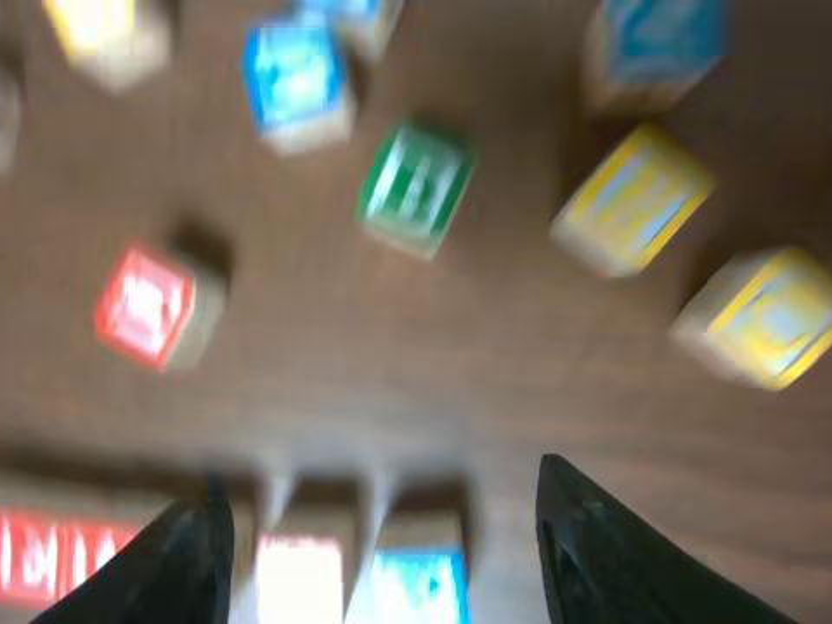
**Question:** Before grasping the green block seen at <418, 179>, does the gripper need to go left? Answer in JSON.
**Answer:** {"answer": false}

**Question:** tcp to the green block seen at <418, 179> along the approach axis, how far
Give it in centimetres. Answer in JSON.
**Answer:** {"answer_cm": 11.2}

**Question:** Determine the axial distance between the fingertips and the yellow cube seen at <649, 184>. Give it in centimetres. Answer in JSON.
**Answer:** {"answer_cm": 10.3}

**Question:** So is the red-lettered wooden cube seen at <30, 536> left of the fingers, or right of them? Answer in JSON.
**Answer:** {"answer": "left"}

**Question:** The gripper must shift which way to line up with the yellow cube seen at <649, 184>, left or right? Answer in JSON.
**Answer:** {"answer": "right"}

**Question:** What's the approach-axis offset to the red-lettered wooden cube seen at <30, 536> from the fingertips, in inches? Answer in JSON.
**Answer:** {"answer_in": 3.1}

